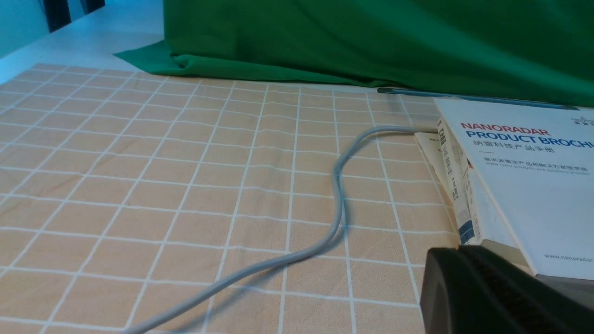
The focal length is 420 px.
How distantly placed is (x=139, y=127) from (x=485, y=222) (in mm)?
353

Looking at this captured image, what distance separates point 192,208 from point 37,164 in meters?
0.158

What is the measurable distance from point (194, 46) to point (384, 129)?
0.285 meters

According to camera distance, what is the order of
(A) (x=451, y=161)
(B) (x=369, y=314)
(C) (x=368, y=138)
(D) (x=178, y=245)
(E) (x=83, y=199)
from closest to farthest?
(B) (x=369, y=314) < (D) (x=178, y=245) < (E) (x=83, y=199) < (A) (x=451, y=161) < (C) (x=368, y=138)

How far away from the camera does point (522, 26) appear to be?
1.851 ft

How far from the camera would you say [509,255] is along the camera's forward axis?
0.283 meters

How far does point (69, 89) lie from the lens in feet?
1.694

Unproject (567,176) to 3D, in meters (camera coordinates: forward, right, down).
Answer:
(0.361, 0.231, 0.004)

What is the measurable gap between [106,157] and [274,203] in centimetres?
17.3

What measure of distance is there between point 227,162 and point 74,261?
0.163 m

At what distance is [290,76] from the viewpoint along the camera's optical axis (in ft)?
1.961

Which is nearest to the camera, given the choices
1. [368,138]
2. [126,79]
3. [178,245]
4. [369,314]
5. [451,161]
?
[369,314]

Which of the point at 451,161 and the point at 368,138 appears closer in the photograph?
the point at 451,161

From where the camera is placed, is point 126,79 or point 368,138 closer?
point 368,138

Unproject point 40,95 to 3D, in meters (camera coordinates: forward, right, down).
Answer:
(0.499, -0.306, -0.091)

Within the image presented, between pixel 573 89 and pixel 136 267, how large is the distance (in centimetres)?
61.2

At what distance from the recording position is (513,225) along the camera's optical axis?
0.983 ft

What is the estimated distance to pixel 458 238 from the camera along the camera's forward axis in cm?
34.8

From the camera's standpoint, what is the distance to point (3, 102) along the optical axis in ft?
1.564

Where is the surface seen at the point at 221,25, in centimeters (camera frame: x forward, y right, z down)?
(56.2, -10.3, -19.6)

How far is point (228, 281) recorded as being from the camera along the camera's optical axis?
0.285 meters

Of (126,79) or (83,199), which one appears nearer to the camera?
(83,199)

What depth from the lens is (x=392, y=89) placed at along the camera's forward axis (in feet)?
1.960
